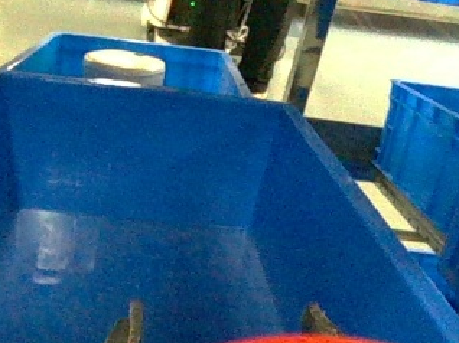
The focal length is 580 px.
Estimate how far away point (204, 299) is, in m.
0.611
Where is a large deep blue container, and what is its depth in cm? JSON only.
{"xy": [78, 177], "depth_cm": 70.8}
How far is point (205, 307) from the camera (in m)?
0.597
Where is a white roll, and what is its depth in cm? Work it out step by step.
Pixel: (120, 65)
Edge pixels: (83, 61), (163, 72)
Span in the image = sqrt((163 - 83)^2 + (72 - 61)^2) = 81 px
True span: about 13.5 cm
Depth = focal length * true span / span in the image = 580 * 13.5 / 81 = 96.7 cm
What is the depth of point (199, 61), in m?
1.078
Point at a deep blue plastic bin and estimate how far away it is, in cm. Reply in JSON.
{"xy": [432, 120], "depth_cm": 92.2}
